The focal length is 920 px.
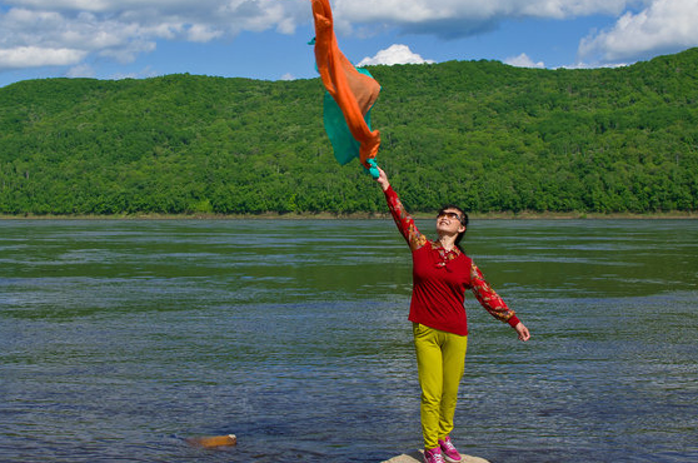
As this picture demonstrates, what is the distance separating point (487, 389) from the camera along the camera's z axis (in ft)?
51.3

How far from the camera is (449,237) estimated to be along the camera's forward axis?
28.7 feet

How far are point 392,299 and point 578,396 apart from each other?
1574 cm

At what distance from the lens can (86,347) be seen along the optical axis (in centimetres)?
2009

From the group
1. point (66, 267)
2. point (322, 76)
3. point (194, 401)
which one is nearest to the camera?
point (322, 76)

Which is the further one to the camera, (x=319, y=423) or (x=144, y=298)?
(x=144, y=298)

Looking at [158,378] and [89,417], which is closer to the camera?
[89,417]

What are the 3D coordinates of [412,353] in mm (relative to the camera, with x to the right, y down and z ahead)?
(1289, 2504, 19248)

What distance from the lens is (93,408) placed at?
13.9m

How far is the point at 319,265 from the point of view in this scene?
156 feet

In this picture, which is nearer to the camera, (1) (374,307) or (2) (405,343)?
(2) (405,343)

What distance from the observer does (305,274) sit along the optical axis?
137 ft

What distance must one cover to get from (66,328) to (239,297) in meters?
8.92

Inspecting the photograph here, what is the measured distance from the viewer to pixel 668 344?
20.9m

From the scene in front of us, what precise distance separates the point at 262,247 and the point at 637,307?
145 feet

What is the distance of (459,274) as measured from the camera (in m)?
8.61

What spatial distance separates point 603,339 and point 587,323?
305 centimetres

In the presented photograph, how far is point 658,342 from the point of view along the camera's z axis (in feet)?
69.8

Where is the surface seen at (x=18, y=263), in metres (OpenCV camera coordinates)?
(-18.38, 1.79, 50.51)

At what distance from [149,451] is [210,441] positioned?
79 centimetres

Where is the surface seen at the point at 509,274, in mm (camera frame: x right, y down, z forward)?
(7202, 1924, 42104)

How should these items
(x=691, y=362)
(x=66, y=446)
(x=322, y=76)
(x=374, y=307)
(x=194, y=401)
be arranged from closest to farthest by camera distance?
(x=322, y=76), (x=66, y=446), (x=194, y=401), (x=691, y=362), (x=374, y=307)

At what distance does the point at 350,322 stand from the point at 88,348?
741 centimetres
